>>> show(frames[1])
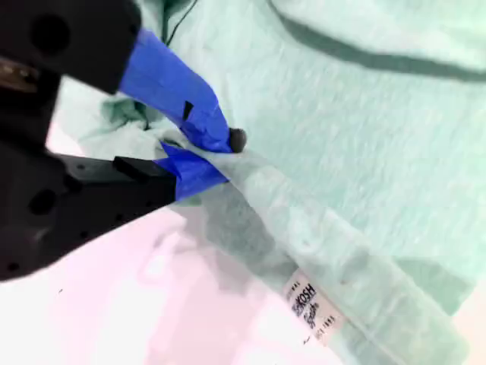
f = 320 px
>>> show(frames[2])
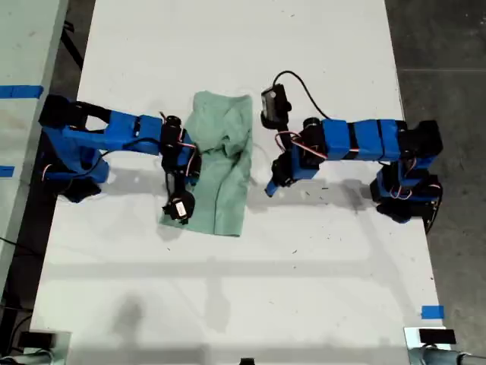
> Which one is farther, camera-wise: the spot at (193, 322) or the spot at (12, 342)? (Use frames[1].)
spot at (12, 342)
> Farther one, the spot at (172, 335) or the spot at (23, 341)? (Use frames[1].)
spot at (23, 341)
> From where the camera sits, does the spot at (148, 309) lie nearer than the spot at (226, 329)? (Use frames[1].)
No
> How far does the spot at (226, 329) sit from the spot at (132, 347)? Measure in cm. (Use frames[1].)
6.6
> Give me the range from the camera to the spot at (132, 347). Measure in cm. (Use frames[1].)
17.4
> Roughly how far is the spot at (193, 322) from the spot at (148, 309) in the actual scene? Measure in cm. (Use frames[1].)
3.1
